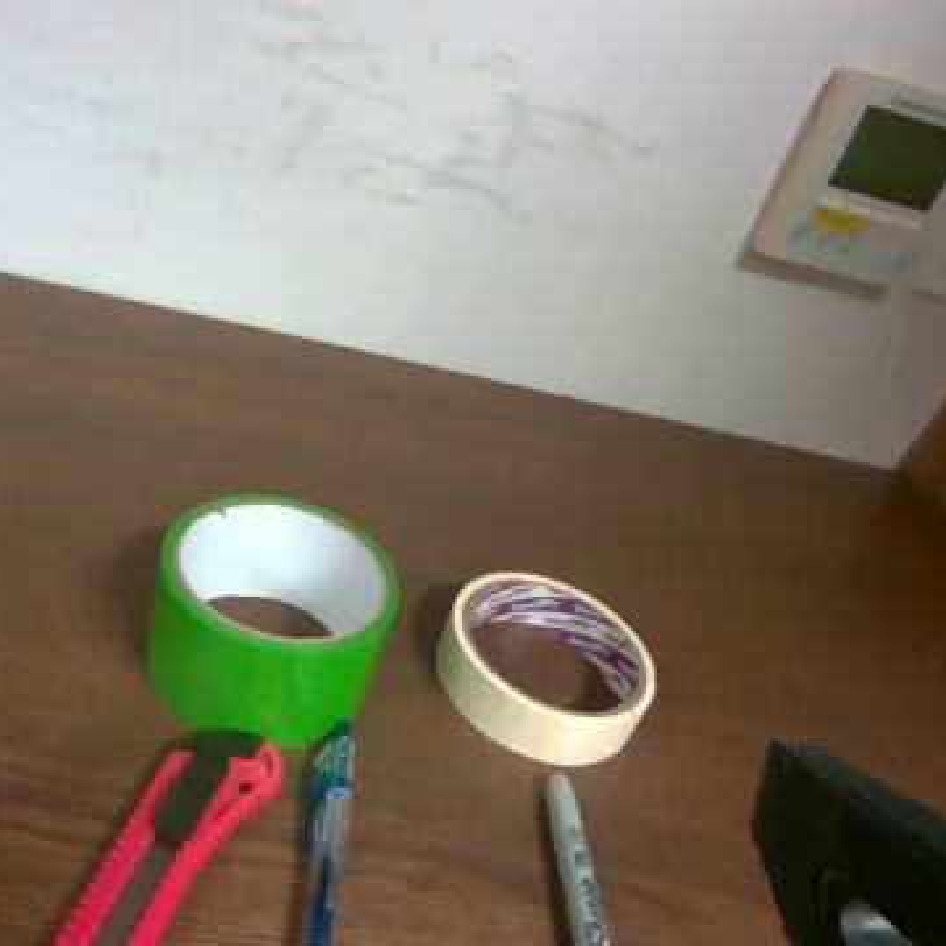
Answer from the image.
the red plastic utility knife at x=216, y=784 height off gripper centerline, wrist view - 5.4 inches down
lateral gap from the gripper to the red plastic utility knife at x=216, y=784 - 1.9 inches to the left
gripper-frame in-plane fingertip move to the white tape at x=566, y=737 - 3.1 inches to the right; 6.3 inches down
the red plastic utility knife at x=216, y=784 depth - 11.0 inches
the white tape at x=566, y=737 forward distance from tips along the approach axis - 7.4 inches
